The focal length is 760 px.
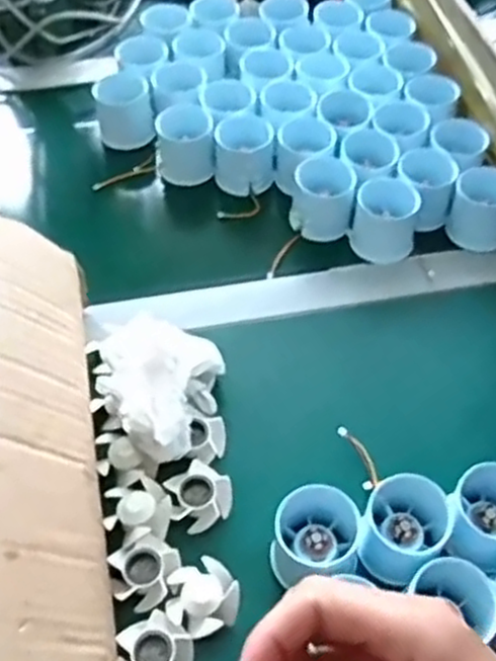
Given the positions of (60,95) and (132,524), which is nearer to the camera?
(132,524)

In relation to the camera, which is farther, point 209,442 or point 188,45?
point 188,45

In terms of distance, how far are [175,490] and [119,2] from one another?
2.153 ft

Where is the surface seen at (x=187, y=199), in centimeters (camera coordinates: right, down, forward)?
(-5.9, -12.9, 74.6)

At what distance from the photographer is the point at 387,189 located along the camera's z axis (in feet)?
2.120

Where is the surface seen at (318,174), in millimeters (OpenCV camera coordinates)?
(63, -139, 670)

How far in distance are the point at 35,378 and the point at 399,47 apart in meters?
0.523

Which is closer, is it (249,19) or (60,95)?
(249,19)

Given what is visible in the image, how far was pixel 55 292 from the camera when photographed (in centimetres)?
53.1

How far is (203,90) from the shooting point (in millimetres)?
723

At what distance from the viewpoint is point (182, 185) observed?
0.731m

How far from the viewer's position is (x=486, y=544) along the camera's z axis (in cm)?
46.6

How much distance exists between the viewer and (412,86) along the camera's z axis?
2.376 ft

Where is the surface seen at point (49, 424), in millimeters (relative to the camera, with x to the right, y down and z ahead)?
(-116, 55, 452)

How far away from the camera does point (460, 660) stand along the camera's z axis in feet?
0.868

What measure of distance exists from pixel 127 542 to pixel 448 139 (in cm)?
45.1

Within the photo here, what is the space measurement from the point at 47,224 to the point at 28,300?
0.537 metres

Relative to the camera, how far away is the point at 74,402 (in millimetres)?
486

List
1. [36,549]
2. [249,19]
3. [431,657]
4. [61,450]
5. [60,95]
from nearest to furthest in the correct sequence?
[431,657]
[36,549]
[61,450]
[249,19]
[60,95]

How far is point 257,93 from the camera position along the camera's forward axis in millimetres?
721

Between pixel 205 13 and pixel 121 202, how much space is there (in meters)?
0.228

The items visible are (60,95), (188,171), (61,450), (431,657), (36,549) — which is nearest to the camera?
(431,657)

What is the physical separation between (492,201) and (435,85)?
15.4 cm
